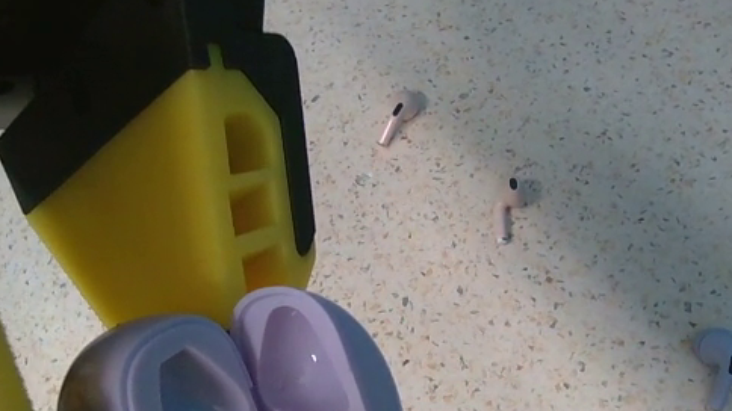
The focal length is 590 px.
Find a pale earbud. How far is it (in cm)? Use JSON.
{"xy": [716, 345], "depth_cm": 23.4}
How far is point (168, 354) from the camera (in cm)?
8.1
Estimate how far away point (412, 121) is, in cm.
32.0
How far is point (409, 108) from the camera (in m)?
0.32
